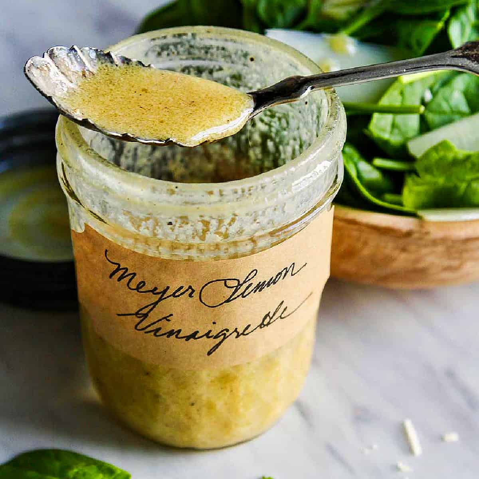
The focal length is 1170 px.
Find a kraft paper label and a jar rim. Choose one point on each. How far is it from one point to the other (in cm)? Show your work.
Kraft paper label: pixel (202, 299), depth ≈ 29.7 cm
Jar rim: pixel (205, 191), depth ≈ 27.5 cm
Difference across the image ≈ 2.6 cm
Depth difference = 29.7 - 27.5 = 2.2 cm
Straight-line distance = √(difference across the image² + depth difference²) = √(2.6² + 2.2²) = 3.4 cm
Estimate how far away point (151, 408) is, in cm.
32.6
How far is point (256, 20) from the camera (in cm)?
41.5
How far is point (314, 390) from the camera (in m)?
0.362
